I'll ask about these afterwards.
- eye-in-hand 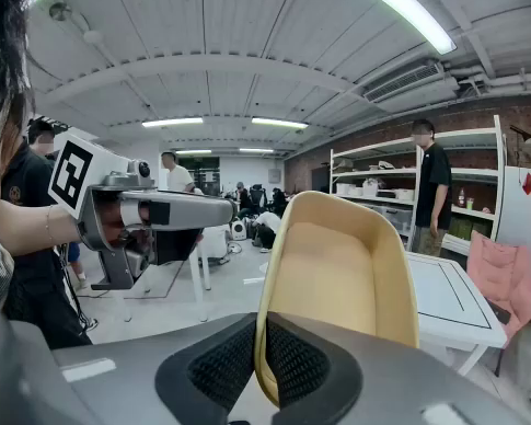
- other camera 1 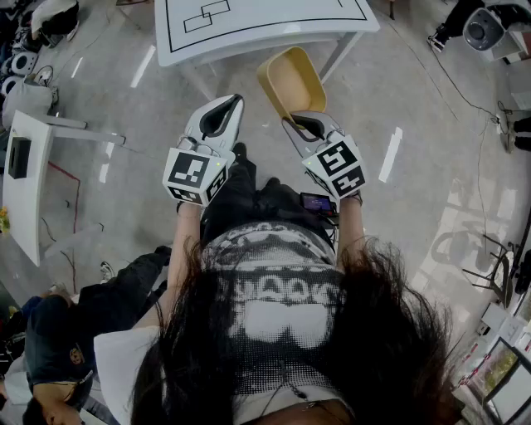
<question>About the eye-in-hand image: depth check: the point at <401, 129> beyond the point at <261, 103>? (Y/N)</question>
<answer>N</answer>
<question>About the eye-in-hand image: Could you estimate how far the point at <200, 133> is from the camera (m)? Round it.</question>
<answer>~5.1 m</answer>
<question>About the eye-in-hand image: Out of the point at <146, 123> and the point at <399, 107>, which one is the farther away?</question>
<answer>the point at <146, 123></answer>
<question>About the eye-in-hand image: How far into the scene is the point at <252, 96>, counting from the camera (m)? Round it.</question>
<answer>~3.1 m</answer>
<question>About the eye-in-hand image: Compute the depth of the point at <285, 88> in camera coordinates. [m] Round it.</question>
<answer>~2.8 m</answer>
